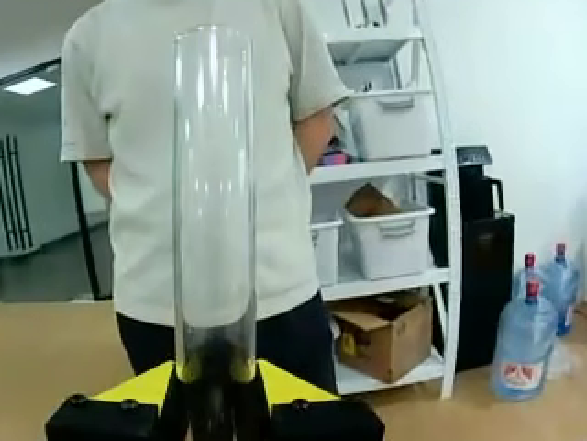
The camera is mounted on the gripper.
The depth at the spot at pixel (470, 346) is 5.2 feet.
The distance between the lens and the spot at pixel (428, 397) is 4.8 feet.
Ranking the spot at pixel (444, 271) and the spot at pixel (542, 138) by depth, the farther comes out as the spot at pixel (542, 138).
The direct distance between the spot at pixel (542, 138) and the spot at pixel (470, 346) works out to 3.7 feet.
Of the spot at pixel (288, 421) and the spot at pixel (389, 269), nearest the camera position is the spot at pixel (288, 421).
From the viewpoint of this photo, the spot at pixel (448, 214) is 4.4 feet away.
